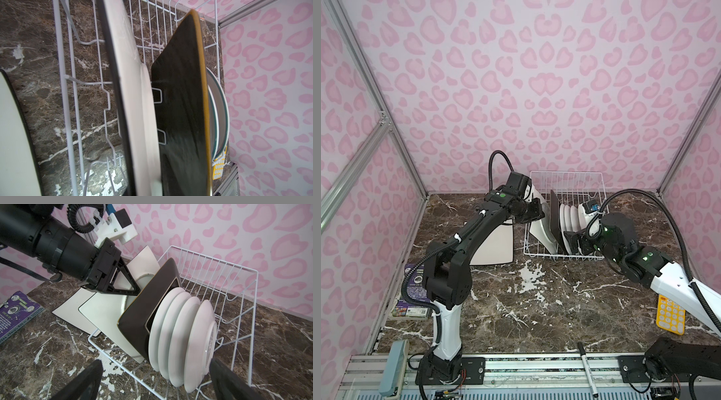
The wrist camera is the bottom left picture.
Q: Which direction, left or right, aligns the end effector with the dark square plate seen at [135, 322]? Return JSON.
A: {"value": "left"}
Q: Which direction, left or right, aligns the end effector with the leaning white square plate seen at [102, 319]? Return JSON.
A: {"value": "left"}
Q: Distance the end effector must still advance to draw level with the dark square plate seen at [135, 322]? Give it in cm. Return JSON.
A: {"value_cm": 8.8}
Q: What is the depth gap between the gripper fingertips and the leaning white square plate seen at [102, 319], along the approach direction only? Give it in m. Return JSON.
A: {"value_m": 0.100}
